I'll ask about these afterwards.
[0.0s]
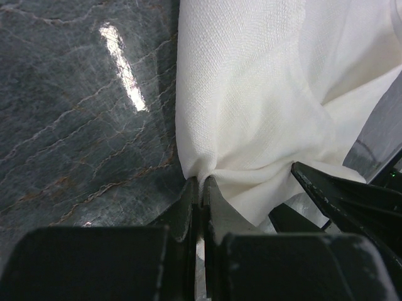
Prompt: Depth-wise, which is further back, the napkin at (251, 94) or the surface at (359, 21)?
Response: surface at (359, 21)

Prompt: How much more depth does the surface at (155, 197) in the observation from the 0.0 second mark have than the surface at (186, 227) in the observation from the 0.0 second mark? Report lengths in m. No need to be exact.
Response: 0.07

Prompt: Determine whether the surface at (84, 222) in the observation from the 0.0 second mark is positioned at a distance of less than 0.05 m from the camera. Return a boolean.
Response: False

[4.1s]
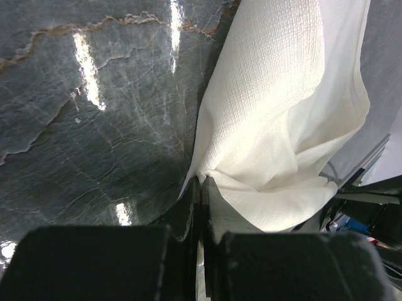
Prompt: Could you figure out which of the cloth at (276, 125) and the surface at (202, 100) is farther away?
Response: cloth at (276, 125)

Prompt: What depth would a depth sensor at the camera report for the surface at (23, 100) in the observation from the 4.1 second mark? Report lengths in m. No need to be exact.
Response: 0.08

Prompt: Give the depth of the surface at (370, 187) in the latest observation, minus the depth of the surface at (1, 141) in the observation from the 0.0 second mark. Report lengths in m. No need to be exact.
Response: 0.18

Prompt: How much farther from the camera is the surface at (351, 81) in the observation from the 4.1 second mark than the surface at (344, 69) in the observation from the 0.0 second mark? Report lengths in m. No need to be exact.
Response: 0.06

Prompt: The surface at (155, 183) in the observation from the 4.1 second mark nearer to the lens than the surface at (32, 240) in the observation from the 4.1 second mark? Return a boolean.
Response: False

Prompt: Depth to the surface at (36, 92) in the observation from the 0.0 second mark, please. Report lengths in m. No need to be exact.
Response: 0.08

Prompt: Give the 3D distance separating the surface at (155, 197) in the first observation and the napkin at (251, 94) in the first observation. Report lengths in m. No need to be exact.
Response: 0.08

